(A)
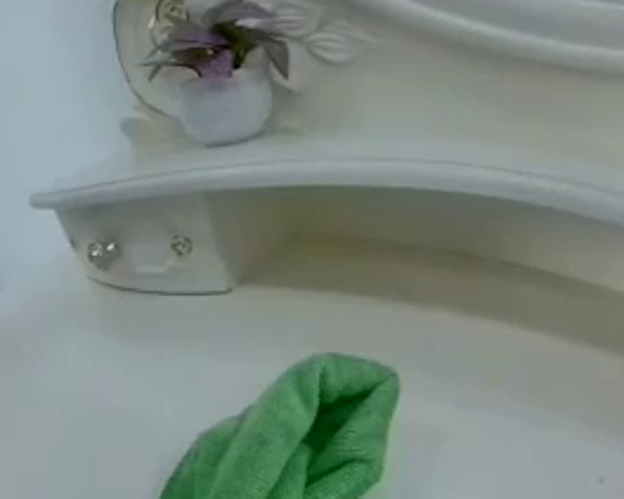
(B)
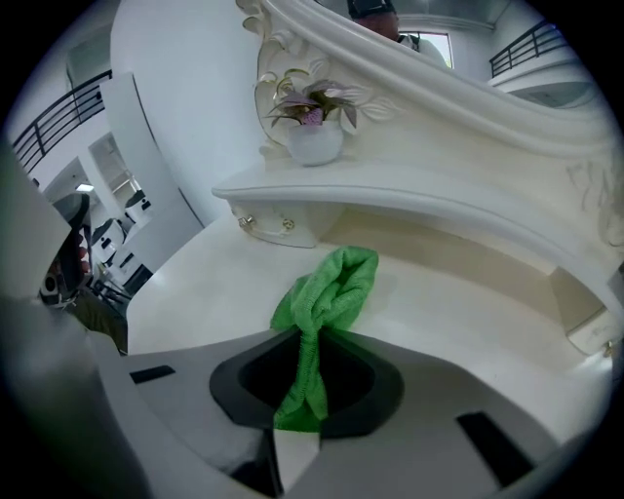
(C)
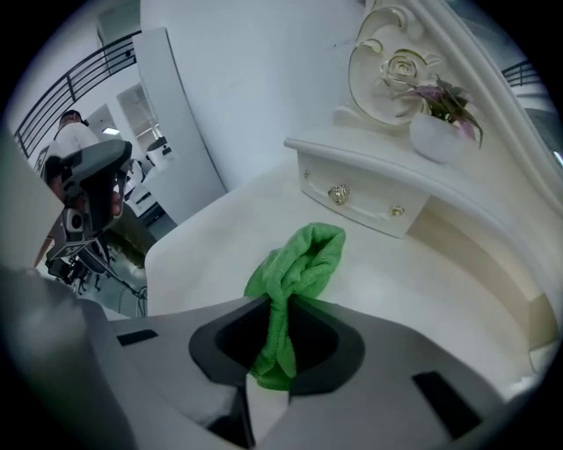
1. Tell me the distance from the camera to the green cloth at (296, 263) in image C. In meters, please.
0.111 m
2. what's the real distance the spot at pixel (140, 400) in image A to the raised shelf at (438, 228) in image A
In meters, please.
0.237 m
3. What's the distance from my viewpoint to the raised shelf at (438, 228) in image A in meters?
0.277 m
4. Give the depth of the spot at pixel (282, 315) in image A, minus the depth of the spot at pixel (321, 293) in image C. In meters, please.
0.102 m
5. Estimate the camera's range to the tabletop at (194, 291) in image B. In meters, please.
0.176 m
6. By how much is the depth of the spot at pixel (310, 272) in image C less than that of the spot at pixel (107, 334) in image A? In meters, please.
0.109 m
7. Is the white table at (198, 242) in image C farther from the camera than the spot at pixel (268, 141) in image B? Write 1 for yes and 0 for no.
0
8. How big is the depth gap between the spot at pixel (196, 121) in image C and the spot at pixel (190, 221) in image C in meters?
0.538 m
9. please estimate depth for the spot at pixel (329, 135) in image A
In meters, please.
0.234 m
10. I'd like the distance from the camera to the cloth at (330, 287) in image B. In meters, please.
0.112 m
